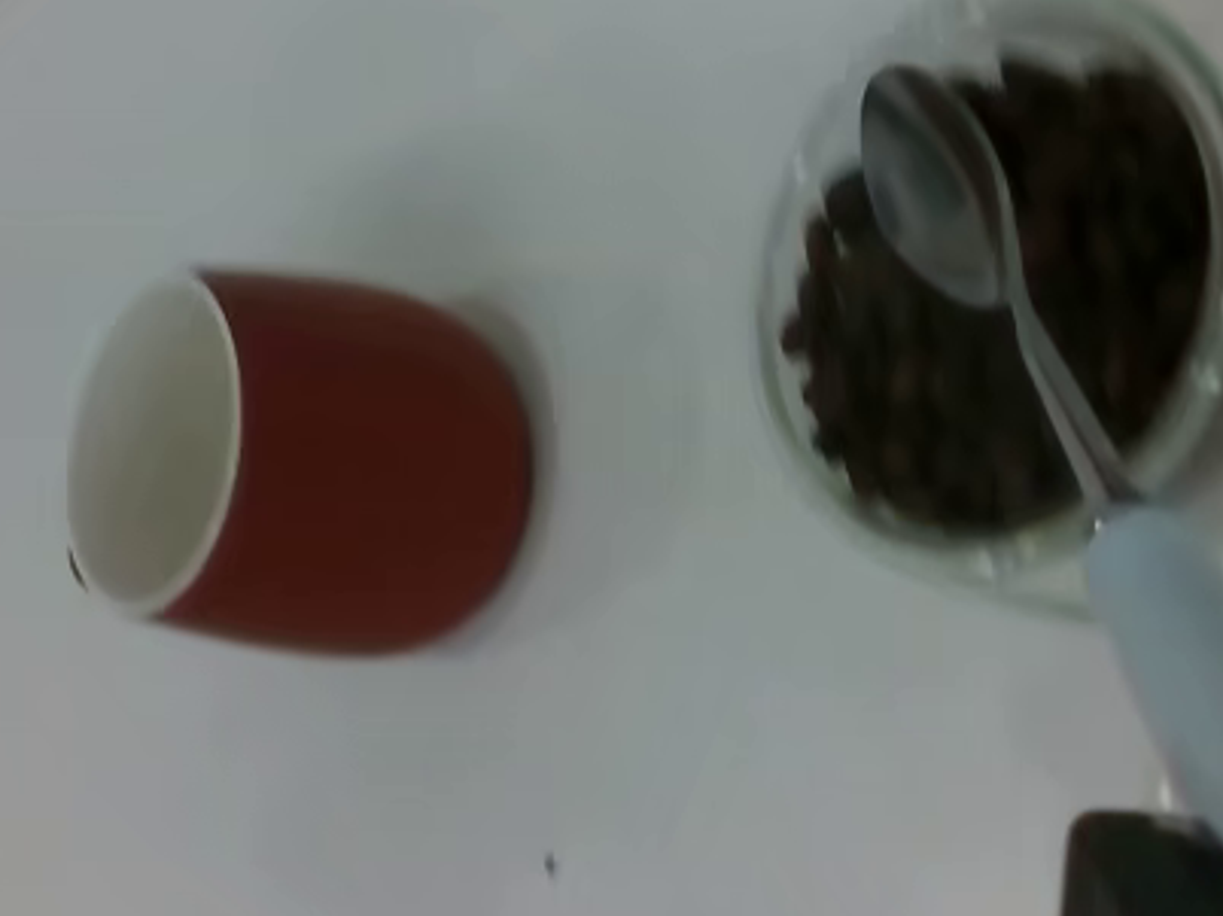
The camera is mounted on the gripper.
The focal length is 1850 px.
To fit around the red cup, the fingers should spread 11.1 cm.
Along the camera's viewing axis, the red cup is 40.4 cm out.
